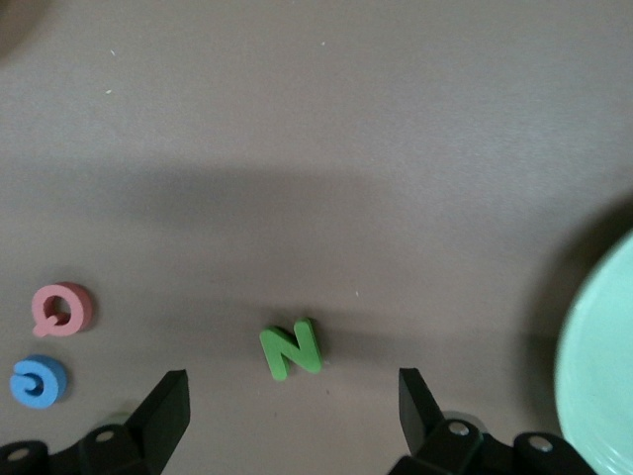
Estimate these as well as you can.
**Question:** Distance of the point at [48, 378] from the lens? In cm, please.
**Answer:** 23.3

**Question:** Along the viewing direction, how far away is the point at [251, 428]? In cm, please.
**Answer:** 23.4

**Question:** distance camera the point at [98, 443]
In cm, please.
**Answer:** 10.1

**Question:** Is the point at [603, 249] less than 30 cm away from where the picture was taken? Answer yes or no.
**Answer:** Yes.

